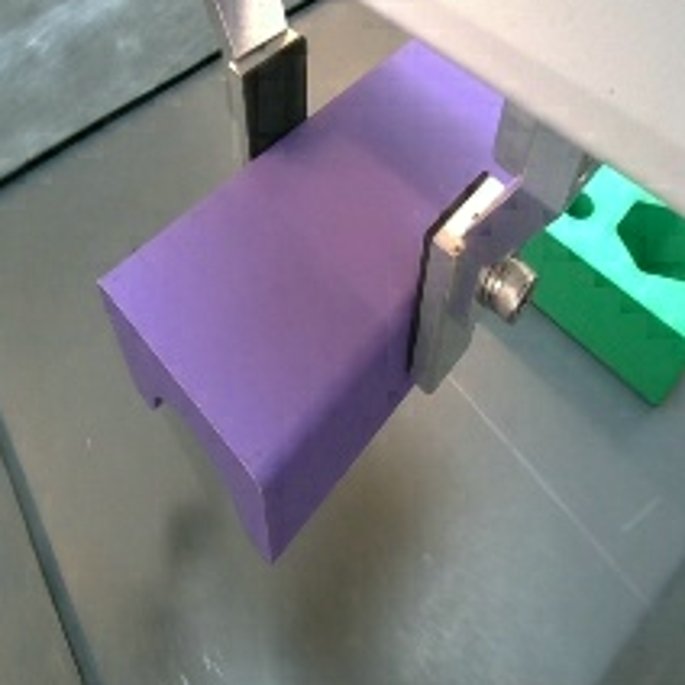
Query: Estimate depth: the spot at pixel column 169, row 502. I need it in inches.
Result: About 11.8in.
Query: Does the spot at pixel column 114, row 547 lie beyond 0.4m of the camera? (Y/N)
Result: N.
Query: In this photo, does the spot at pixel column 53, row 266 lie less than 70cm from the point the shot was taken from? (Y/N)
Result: Y.
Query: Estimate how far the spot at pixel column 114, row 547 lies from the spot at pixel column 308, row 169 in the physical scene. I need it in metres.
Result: About 0.227m.
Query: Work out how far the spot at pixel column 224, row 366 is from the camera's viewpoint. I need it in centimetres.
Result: About 11.2cm.
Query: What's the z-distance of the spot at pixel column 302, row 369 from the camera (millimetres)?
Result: About 112mm.
